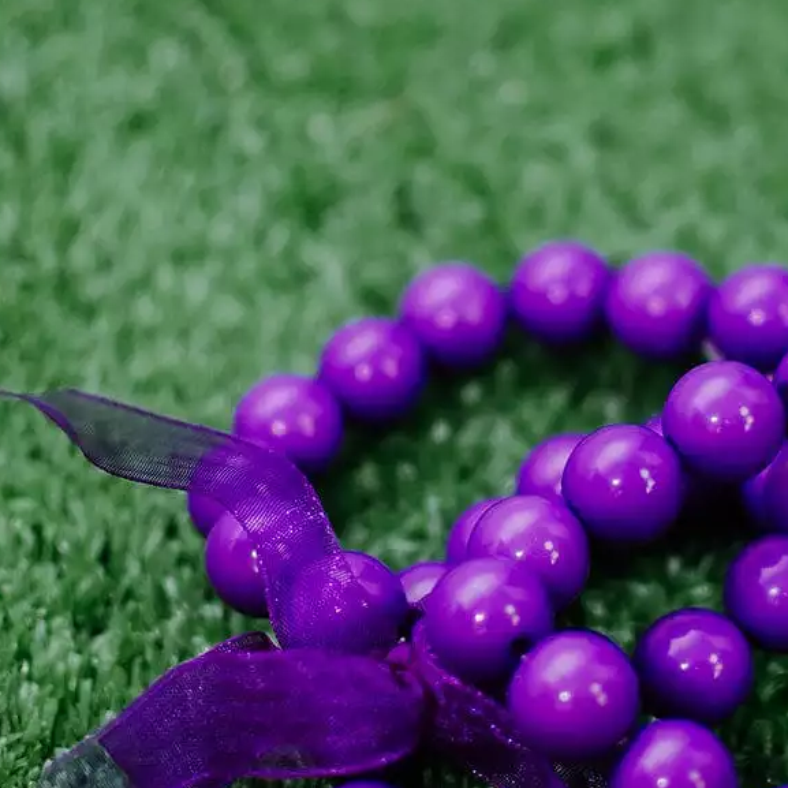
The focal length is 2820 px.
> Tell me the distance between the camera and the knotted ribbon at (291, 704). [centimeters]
29.4
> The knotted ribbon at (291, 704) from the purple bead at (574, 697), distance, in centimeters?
3.0
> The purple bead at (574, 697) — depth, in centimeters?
28.9
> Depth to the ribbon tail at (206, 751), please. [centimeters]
29.6
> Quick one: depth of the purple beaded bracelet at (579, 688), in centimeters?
28.9
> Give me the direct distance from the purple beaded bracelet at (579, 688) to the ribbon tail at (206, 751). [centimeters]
4.0
